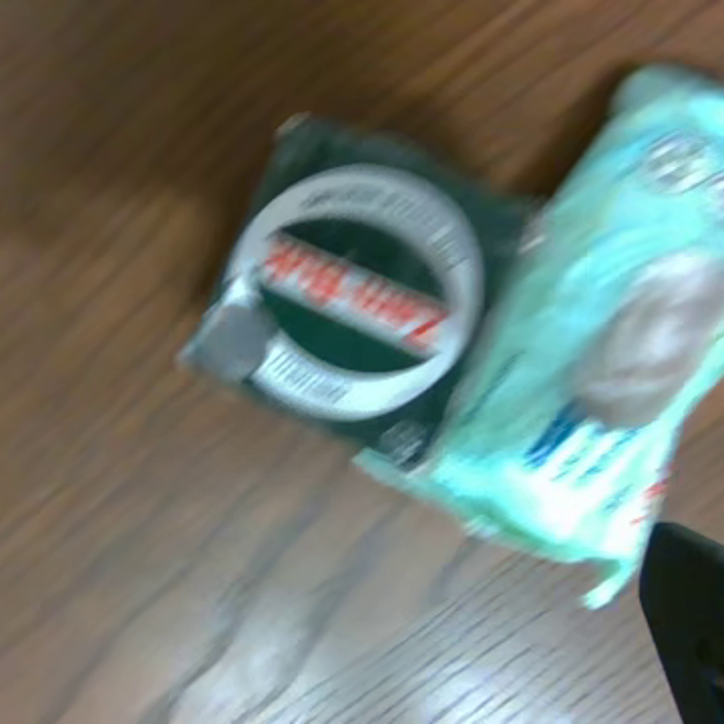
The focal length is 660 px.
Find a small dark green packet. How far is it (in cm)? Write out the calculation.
Position in the image: (375, 248)
Opposite edges: (299, 415), (417, 149)
Size in the image = √((417 − 299)² + (415 − 149)²) = 291 px
Physical size ≈ 6.8 cm
Depth = focal length × physical size ÷ size in the image = 660 × 6.8 ÷ 291 = 15.4 cm
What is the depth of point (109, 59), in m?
0.170
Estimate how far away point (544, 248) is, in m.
0.153
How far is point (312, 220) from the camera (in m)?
0.148
